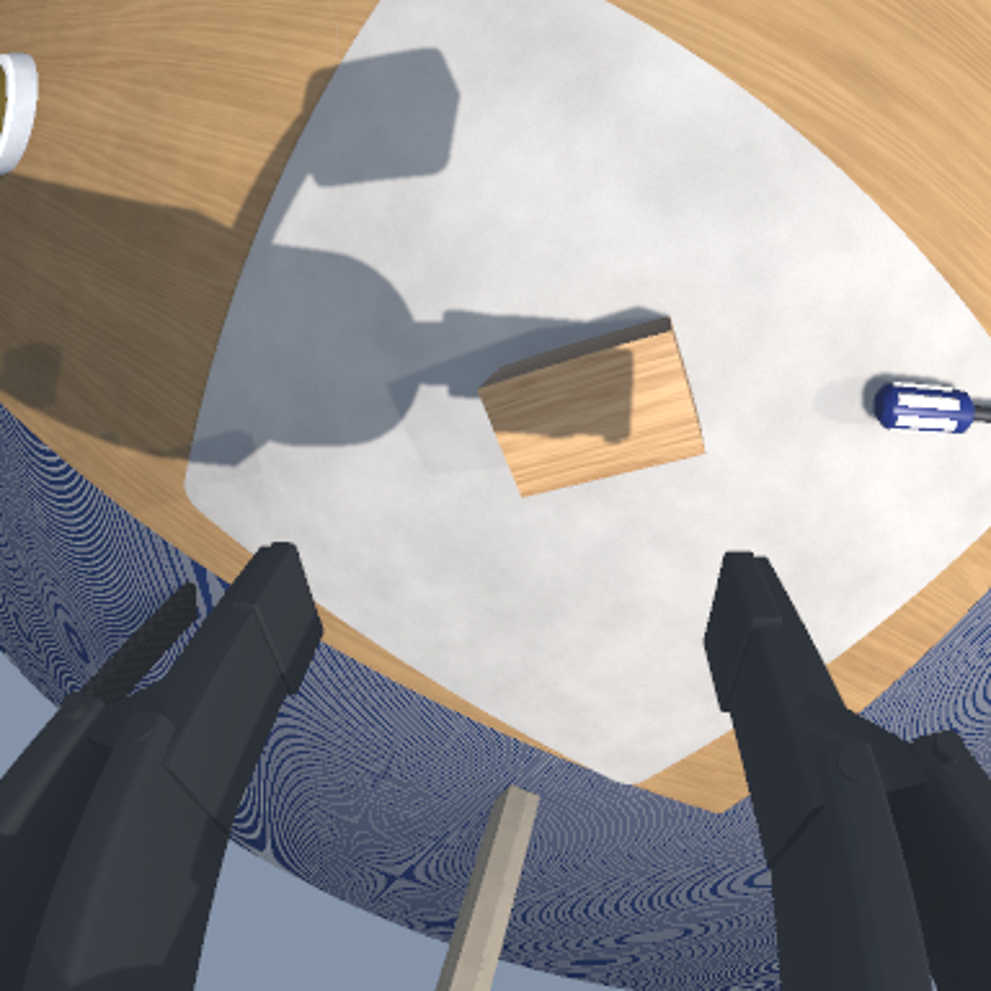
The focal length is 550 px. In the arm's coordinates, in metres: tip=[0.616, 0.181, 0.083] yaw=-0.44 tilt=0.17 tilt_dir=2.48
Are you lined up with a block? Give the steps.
Block: pixel (594, 409)
Going straight down, the gripper lands at: (580, 414)
Gap right in the image ≈ 0.005 m
Gap up in the image ≈ 0.002 m
Image right, in the arm's axes = (cos(yaw), sin(yaw)) = (cos(-0.44), sin(-0.44)) = (0.905, -0.426)
Image up, in the arm's axes = (-sin(yaw), cos(yaw)) = (0.426, 0.905)
Move = gap right × image right + gap up × image up = 0.005 × (0.905, -0.426) + 0.002 × (0.426, 0.905) = (0.005, 0.000) m
Target = tip + move = (0.616, 0.181) + (0.005, 0.000) = (0.621, 0.181) m
Length of the move = √(0.005² + 0.000²) = 0.005 m
Lined up (within 0.02 m)? 0.005 < 0.02, so yes
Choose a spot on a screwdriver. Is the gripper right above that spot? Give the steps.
Screwdriver: pixel (940, 411)
Going straight down, the gripper lands at: (580, 414)
Gap right in the image ≈ 0.134 m
Gap up in the image ≈ 0.012 m
Image right, in the arm's axes = (cos(yaw), sin(yaw)) = (cos(-0.44), sin(-0.44)) = (0.905, -0.426)
Image up, in the arm's axes = (-sin(yaw), cos(yaw)) = (0.426, 0.905)
Move = gap right × image right + gap up × image up = 0.134 × (0.905, -0.426) + 0.012 × (0.426, 0.905) = (0.126, -0.046) m
Target = tip + move = (0.616, 0.181) + (0.126, -0.046) = (0.742, 0.135) m
Length of the move = √(0.126² + (-0.046)²) = 0.134 m
Lined up (within 0.02 m)? 0.134 ≥ 0.02, so no
